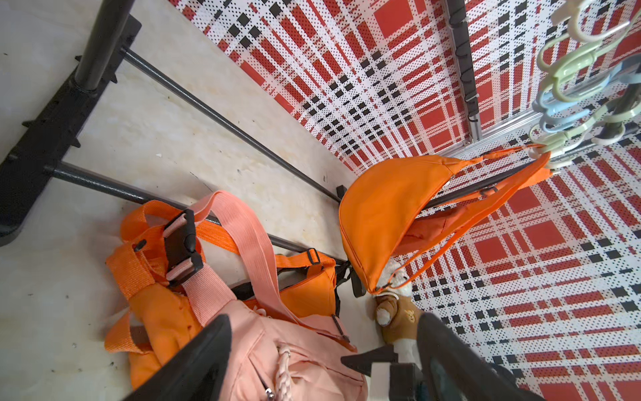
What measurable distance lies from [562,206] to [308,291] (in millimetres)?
796

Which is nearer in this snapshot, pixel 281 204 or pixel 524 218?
pixel 281 204

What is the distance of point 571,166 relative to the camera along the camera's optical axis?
2.237 feet

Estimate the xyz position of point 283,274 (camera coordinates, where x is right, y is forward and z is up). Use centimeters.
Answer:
(-7.0, 39.3, -12.5)

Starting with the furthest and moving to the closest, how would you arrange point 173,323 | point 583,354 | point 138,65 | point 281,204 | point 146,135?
point 583,354 > point 281,204 > point 138,65 > point 146,135 > point 173,323

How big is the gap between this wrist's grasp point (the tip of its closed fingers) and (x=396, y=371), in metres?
0.170

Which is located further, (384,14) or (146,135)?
(384,14)

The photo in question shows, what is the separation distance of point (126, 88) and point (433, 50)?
0.651 meters

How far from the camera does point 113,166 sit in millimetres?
252

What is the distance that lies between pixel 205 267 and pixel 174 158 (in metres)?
0.173

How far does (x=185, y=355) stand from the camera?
0.070 meters

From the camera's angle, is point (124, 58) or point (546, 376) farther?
point (546, 376)

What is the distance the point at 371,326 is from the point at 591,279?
1.920 ft

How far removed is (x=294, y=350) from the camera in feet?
0.845

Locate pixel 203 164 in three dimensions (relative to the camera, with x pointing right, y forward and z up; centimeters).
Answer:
(-18.8, 35.1, 4.9)

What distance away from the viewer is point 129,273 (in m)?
0.190

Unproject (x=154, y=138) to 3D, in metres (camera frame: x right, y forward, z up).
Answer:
(-0.227, 0.302, 0.075)

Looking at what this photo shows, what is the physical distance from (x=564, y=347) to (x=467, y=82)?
2.273ft

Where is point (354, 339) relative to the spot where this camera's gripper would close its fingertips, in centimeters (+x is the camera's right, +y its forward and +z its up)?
(6.7, 41.0, -24.6)

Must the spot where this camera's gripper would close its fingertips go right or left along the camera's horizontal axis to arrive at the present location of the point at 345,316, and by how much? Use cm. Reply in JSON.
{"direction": "right", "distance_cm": 4.8}

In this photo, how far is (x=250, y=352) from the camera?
0.716 ft

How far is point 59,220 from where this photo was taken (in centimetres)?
20.2

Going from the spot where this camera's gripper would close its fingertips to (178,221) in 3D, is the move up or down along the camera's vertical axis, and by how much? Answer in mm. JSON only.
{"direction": "up", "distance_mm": 28}

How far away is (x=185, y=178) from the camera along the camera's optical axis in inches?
12.50

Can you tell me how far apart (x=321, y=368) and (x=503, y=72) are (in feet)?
2.718

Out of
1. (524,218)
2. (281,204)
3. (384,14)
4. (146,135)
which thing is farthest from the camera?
(524,218)

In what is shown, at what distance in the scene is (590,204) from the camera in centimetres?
63.1
